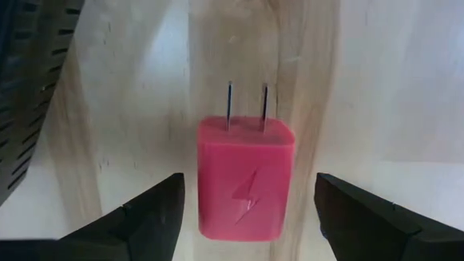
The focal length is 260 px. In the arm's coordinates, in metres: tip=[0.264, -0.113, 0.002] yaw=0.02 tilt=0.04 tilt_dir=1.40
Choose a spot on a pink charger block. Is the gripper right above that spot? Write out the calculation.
Pink charger block: pixel (244, 154)
Spot straight below the gripper: (255, 185)
Error right in the image ≈ -0.006 m
Error up in the image ≈ 0.021 m
Image right, in the arm's axes = (cos(yaw), sin(yaw)) = (cos(0.02), sin(0.02)) = (1.000, 0.020)
Image up, in the arm's axes = (-sin(yaw), cos(yaw)) = (-0.020, 1.000)
Move = error right × image right + error up × image up = -0.006 × (1.000, 0.020) + 0.021 × (-0.020, 1.000) = (-0.006, 0.021) m
New position = tip + move = (0.264, -0.113) + (-0.006, 0.021) = (0.258, -0.092) m
Length of the move = √((-0.006)² + 0.021²) = 0.022 m
Lined up (within 0.02 m)? 0.022 ≥ 0.02, so no
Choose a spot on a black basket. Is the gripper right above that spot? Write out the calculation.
Black basket: pixel (25, 27)
Spot straight below the gripper: (255, 185)
Error right in the image ≈ -0.059 m
Error up in the image ≈ 0.057 m
Image right, in the arm's axes = (cos(yaw), sin(yaw)) = (cos(0.02), sin(0.02)) = (1.000, 0.020)
Image up, in the arm's axes = (-sin(yaw), cos(yaw)) = (-0.020, 1.000)
Move = error right × image right + error up × image up = -0.059 × (1.000, 0.020) + 0.057 × (-0.020, 1.000) = (-0.060, 0.056) m
New position = tip + move = (0.264, -0.113) + (-0.060, 0.056) = (0.204, -0.057) m
Length of the move = √((-0.060)² + 0.056²) = 0.082 m
Lined up (within 0.02 m)? 0.082 ≥ 0.02, so no
